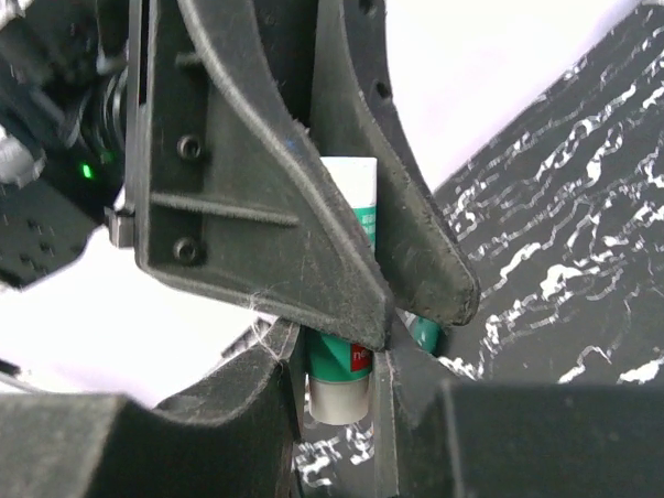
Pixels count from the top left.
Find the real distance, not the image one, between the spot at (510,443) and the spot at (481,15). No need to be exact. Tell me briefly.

The estimated distance from the spot at (481,15) to the spot at (510,443) is 694 mm.

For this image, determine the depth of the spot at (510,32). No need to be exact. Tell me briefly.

Measured from the camera, the spot at (510,32) is 638 mm away.

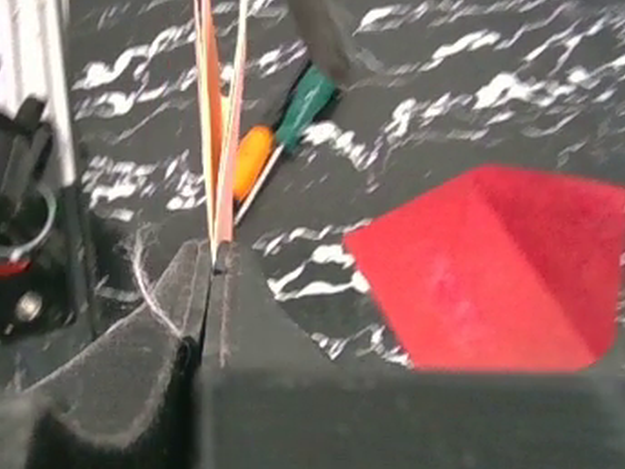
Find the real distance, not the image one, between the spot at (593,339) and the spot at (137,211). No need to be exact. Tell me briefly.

The estimated distance from the spot at (137,211) to the spot at (593,339) is 359 mm.

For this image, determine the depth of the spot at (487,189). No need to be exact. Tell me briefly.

Measured from the camera, the spot at (487,189) is 608 mm away.

